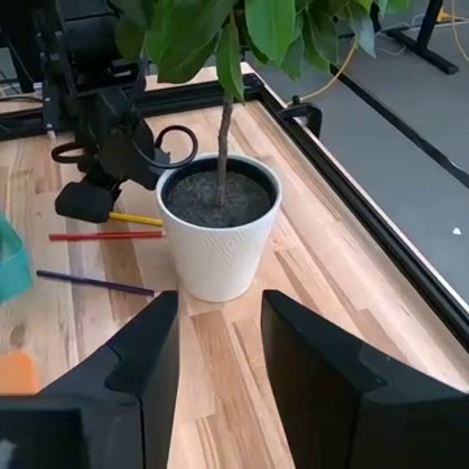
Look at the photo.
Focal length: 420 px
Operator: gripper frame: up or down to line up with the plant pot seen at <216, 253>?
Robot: down
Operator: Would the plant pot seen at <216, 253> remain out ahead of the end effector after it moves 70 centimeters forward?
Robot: nope
